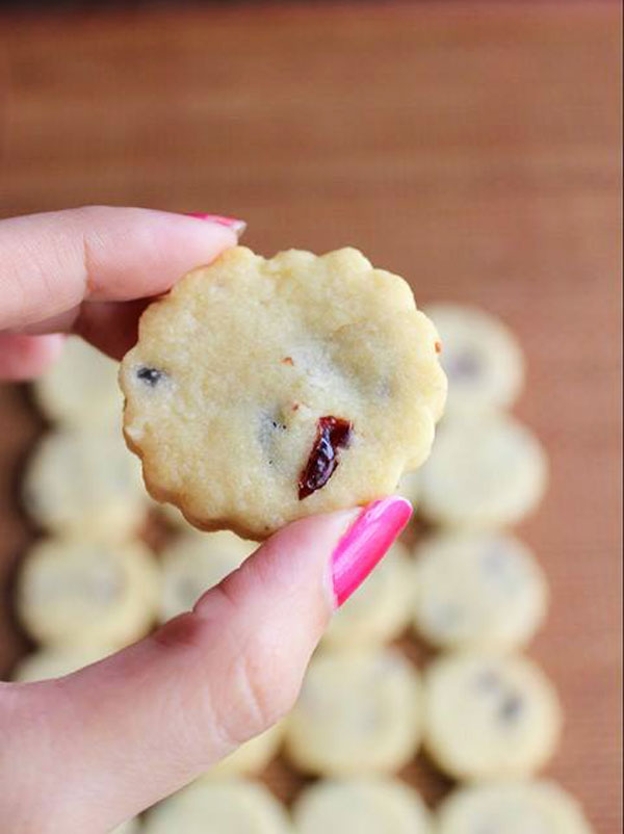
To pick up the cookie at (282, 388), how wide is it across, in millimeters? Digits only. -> 43
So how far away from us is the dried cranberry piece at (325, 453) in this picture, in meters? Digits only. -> 0.238
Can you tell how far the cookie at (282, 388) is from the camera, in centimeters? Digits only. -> 24.4
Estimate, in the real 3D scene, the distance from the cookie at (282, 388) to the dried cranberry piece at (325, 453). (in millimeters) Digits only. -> 12
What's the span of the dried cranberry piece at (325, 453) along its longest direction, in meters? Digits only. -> 0.012
